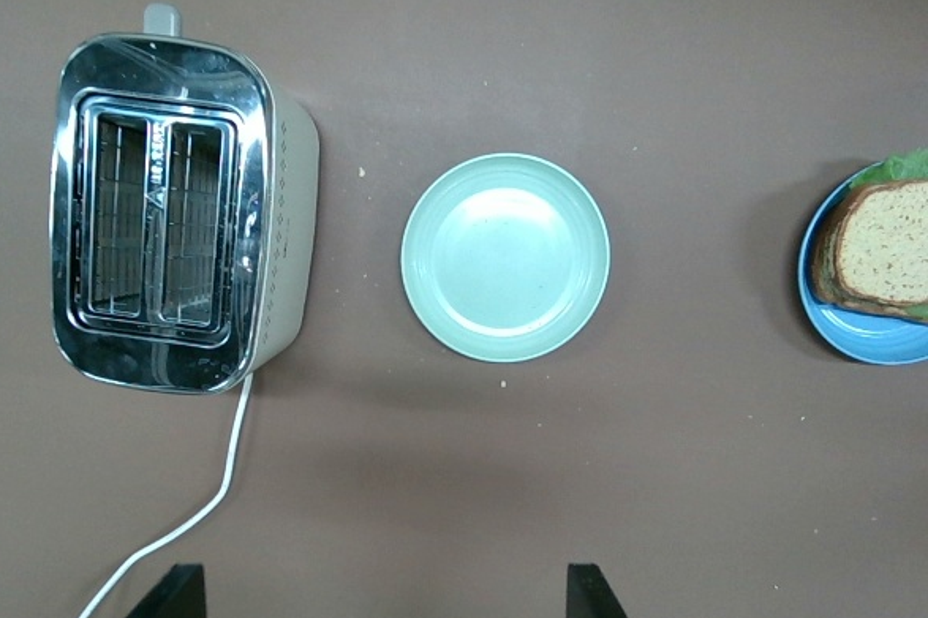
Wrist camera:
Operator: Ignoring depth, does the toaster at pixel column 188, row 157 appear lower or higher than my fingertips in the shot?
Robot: Higher
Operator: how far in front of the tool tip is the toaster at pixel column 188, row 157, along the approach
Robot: 11.4 inches
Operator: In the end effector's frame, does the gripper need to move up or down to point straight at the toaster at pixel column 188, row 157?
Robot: Up
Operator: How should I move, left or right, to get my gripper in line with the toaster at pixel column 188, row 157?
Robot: Left
